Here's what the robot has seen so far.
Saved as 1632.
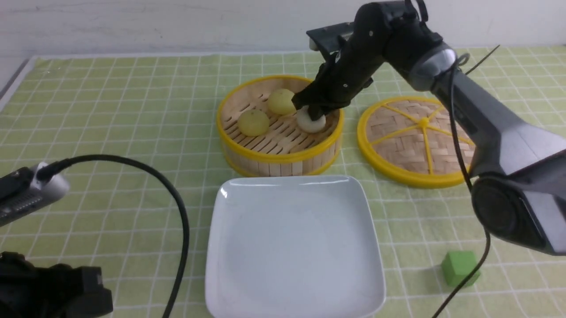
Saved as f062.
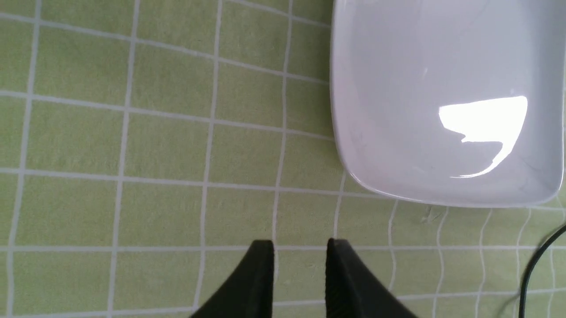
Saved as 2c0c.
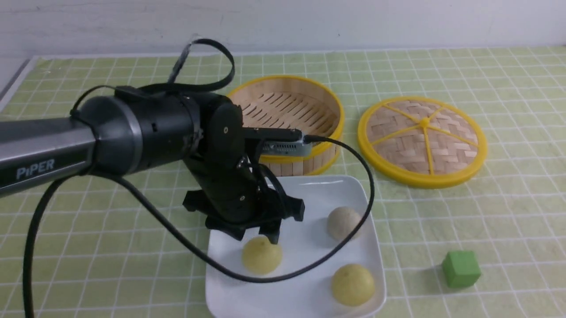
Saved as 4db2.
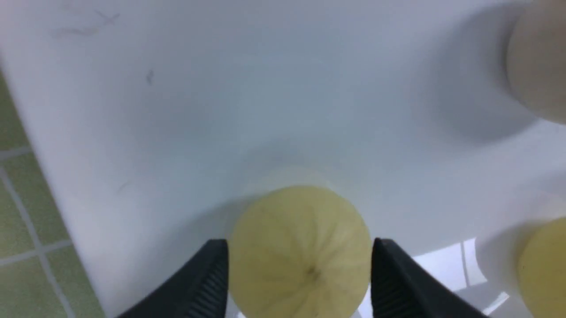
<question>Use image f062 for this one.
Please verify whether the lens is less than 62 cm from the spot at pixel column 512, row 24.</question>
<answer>Yes</answer>
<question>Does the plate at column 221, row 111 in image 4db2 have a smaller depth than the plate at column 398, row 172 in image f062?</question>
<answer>Yes</answer>
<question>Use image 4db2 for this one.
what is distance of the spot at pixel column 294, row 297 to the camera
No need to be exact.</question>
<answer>Around 12 cm</answer>
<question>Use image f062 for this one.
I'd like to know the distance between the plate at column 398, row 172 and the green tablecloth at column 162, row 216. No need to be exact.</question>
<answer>Around 17 cm</answer>
